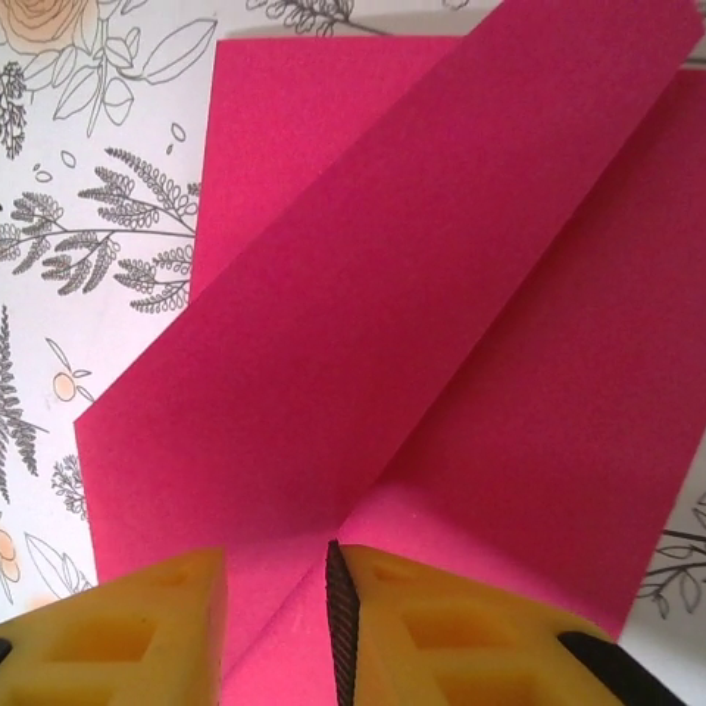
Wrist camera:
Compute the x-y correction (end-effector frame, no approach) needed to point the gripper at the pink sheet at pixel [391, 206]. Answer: Approximately 1.7 cm to the right and 5.5 cm up.
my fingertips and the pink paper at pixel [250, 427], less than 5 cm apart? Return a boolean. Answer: true
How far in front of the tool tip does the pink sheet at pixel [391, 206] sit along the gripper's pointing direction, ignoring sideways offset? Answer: Close to 2.1 cm.
